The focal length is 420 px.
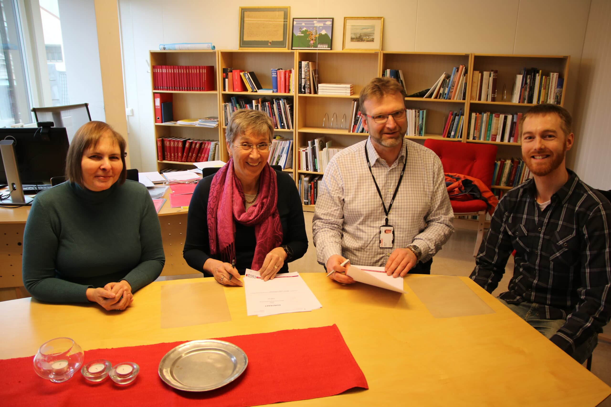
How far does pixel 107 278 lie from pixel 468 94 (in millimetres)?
3772

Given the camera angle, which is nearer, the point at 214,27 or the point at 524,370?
the point at 524,370

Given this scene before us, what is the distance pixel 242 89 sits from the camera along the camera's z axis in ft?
15.9

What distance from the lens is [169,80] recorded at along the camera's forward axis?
5.03 meters

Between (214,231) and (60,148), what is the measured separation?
1388mm

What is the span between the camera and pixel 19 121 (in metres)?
4.37

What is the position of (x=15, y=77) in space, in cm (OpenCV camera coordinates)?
(-297, -129, 430)

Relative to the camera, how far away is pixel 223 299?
4.73ft

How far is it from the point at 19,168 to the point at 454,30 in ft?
13.3

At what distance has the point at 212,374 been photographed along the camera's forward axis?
106 centimetres

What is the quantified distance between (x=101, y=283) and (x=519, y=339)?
1436mm

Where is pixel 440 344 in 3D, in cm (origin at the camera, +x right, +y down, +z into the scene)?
(39, 41, 122)

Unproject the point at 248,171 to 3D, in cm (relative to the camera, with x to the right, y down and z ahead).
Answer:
(-25, -14, 183)

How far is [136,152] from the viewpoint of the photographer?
18.2 feet

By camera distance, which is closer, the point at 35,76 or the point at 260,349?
the point at 260,349

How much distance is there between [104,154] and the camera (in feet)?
4.84

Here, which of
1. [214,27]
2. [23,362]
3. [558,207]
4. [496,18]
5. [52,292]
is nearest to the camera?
[23,362]

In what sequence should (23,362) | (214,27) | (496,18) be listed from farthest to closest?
(214,27)
(496,18)
(23,362)

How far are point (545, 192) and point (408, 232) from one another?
57 cm

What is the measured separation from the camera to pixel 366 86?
1.93 m

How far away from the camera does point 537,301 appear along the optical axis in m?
1.69

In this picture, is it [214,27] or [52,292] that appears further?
[214,27]

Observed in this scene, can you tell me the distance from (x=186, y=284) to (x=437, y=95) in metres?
3.56
